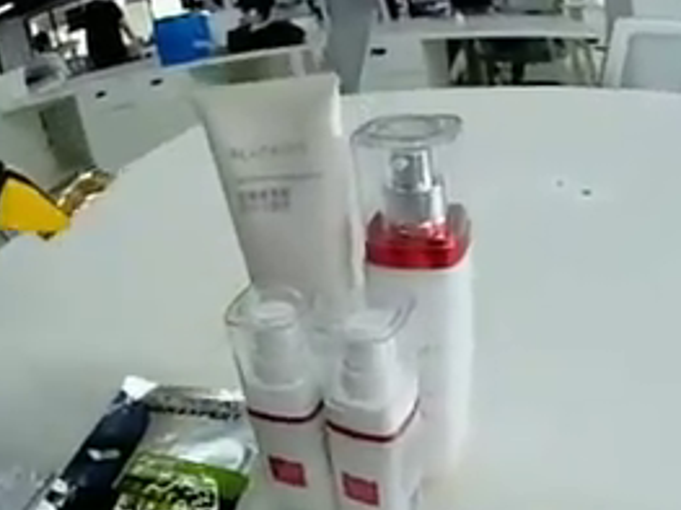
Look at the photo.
depth of the spot at pixel (573, 446) (millimetres)	258
estimated depth of the spot at pixel (135, 138) (millimetres)	2804
viewer distance to the spot at pixel (537, 299) (millimetres)	382
camera proximity the spot at pixel (420, 221) vs the spot at pixel (71, 133)	spot at pixel (420, 221)
closer: the spot at pixel (568, 371) or the spot at pixel (431, 384)	spot at pixel (431, 384)
